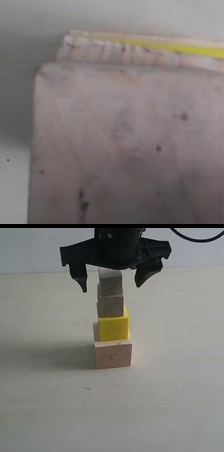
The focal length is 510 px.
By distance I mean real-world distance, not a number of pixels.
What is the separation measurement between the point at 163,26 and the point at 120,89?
0.764ft

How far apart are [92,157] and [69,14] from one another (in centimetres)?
24.1

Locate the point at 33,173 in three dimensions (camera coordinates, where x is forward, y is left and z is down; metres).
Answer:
(0.107, 0.016, 0.012)

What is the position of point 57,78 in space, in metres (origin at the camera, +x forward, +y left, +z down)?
(0.104, 0.011, -0.007)

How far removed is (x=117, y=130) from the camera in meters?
0.10

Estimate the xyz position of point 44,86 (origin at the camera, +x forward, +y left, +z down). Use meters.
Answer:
(0.105, 0.014, -0.005)

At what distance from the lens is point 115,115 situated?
104 mm

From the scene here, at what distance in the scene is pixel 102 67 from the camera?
105mm

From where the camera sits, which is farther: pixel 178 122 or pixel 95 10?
pixel 95 10

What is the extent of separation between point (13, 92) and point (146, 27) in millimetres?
97

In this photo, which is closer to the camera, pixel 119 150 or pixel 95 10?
pixel 119 150

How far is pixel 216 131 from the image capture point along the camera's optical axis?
0.10m

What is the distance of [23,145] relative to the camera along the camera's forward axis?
13.61 inches

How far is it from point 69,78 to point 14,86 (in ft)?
0.80

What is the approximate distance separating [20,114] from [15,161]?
0.102ft

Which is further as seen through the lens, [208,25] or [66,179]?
[208,25]

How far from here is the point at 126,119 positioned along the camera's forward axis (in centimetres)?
10.3

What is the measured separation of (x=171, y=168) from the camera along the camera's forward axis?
0.10 meters

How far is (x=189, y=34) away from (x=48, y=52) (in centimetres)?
9.2

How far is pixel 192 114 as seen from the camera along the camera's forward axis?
0.332 ft

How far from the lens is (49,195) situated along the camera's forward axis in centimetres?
10.7
